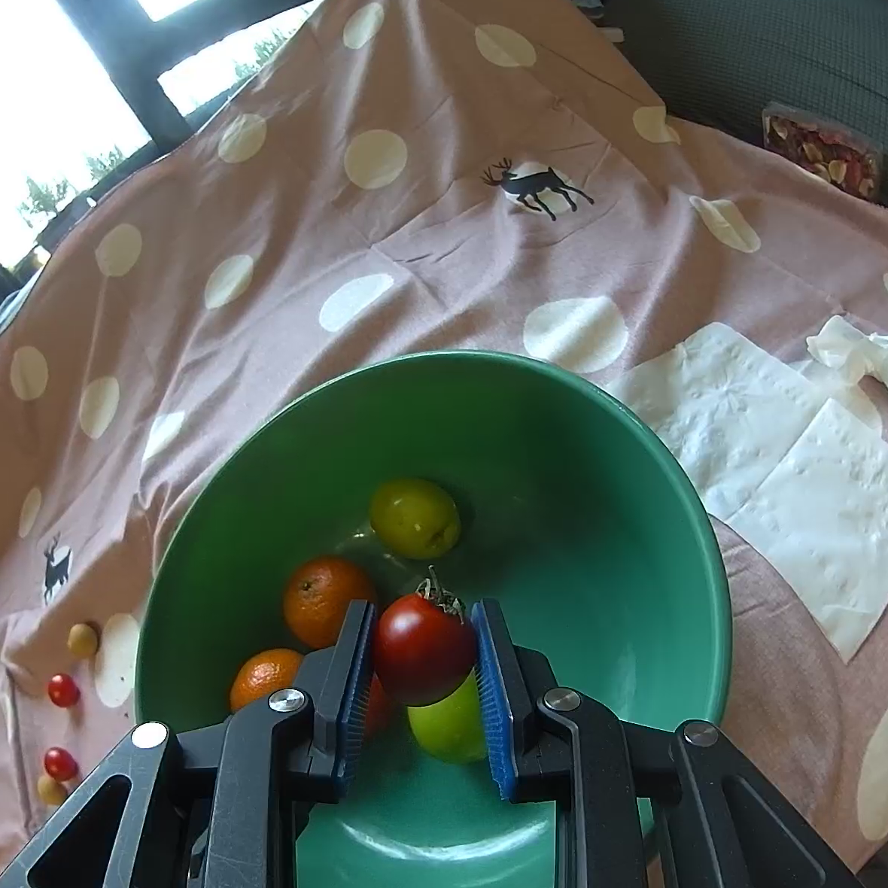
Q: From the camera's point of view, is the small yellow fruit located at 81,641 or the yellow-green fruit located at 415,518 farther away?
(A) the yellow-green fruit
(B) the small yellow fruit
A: (B)
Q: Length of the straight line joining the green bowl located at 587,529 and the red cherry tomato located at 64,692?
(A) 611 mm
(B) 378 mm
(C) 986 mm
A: (B)
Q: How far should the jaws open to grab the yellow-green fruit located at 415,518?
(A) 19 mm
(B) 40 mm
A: (B)
